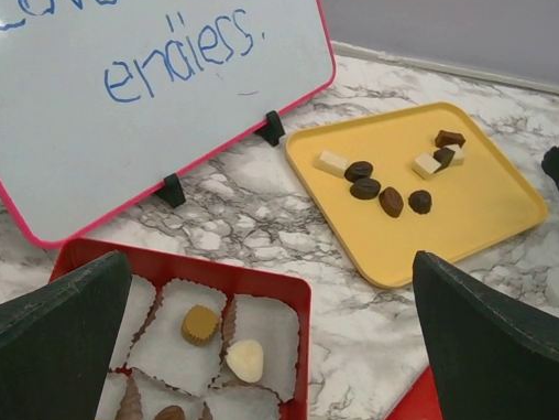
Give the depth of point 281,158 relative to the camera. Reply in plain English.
Roughly 0.557 m.
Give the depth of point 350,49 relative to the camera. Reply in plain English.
Roughly 0.730 m.
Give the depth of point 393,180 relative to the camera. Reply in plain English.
Roughly 0.579 m.
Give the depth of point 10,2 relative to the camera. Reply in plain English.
Roughly 0.358 m.
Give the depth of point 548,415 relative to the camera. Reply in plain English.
Roughly 0.073 m.
